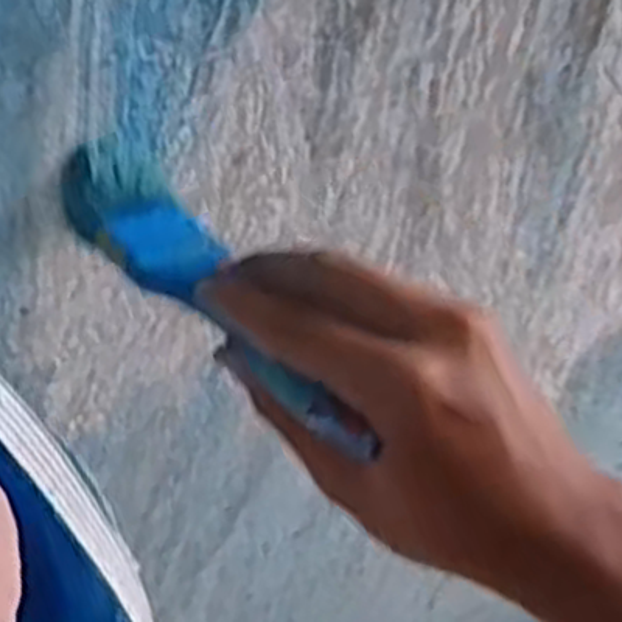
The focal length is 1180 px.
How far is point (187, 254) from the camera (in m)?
0.417
